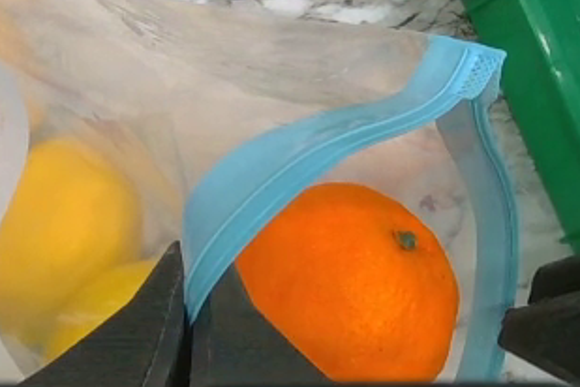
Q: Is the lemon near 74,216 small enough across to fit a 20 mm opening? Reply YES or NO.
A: NO.
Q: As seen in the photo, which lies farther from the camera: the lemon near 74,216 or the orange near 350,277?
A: The lemon.
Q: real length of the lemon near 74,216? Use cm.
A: About 7.5 cm.
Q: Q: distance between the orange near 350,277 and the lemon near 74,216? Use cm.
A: About 11.4 cm.
